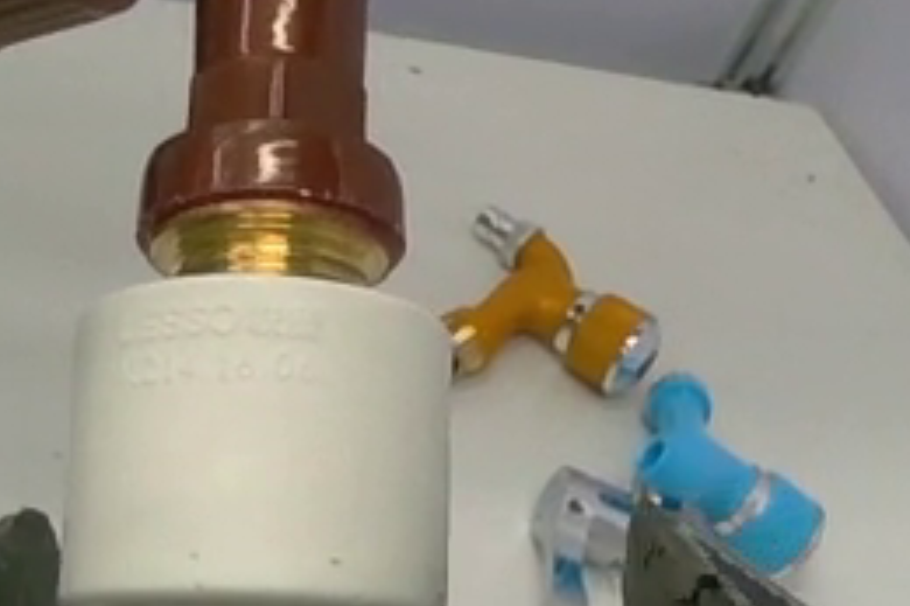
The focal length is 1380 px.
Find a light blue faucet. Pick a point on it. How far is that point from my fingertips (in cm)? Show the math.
Where the fingertips would meet: pixel (343, 551), depth ≈ 14.9 cm
Light blue faucet: pixel (754, 509), depth ≈ 52.3 cm
Ahead = object depth − fingertip depth = 52.3 − 14.9 = 37.4 cm
Right of the fingertips ≈ 14.7 cm
Down from the fingertips ≈ 3.5 cm
Straight-line distance = √(ahead² + right² + down²) = √(37.4² + 14.7² + 3.5²) = 40.3 cm
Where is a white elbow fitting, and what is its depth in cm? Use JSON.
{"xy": [257, 467], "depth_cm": 11.7}
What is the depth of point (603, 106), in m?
0.775
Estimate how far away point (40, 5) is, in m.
0.166
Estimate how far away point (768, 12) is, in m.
0.890
